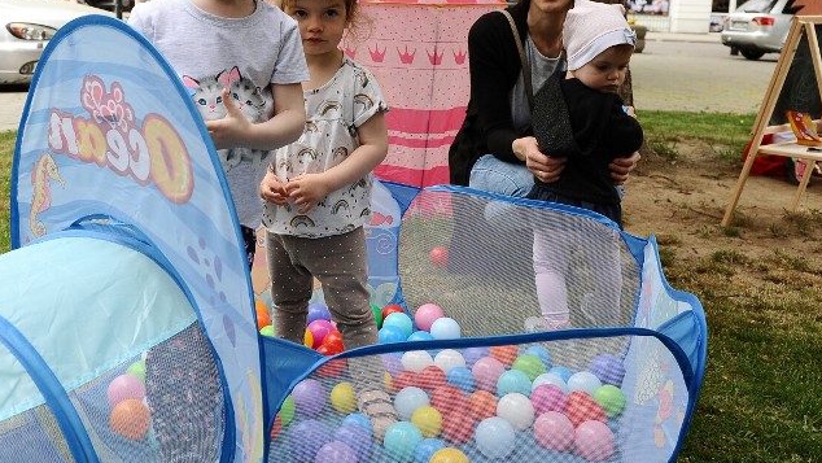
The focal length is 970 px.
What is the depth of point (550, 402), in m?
2.066
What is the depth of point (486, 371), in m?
2.012
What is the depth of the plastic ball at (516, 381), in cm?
202.9
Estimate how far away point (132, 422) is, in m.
1.864
